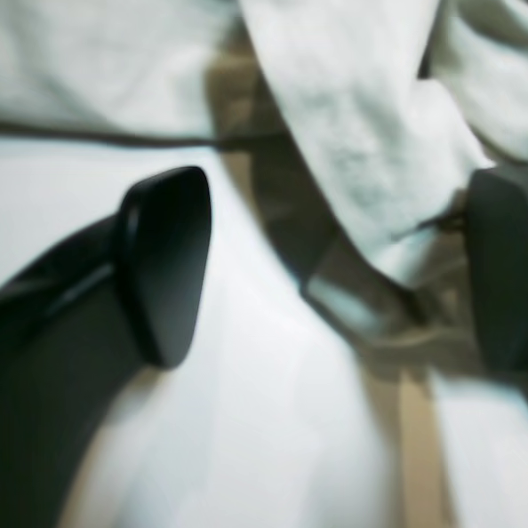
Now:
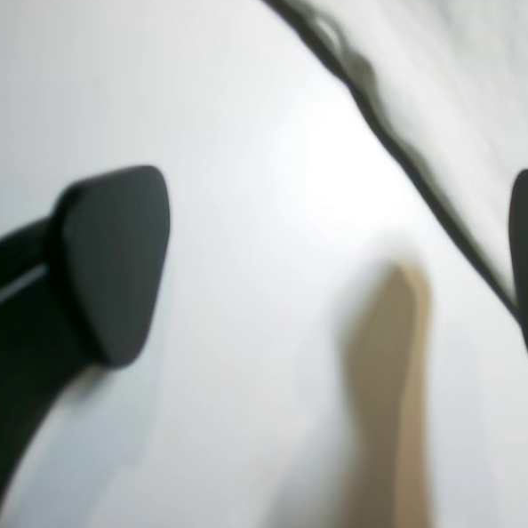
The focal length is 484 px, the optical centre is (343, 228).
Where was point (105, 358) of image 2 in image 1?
on the gripper
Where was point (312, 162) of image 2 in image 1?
hidden
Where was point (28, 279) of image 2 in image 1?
on the gripper
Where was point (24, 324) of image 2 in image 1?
on the gripper
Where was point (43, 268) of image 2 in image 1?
on the gripper
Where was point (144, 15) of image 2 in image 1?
out of view
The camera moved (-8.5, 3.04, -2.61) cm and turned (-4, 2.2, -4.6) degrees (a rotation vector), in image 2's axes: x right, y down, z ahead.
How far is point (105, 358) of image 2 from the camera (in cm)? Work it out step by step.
In image 1: it moves with the camera, so can't triangulate
Estimated depth ≈ 7.6 cm
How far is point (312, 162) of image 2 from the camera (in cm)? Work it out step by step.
In image 1: hidden, so can't triangulate
Estimated depth ≈ 15.3 cm
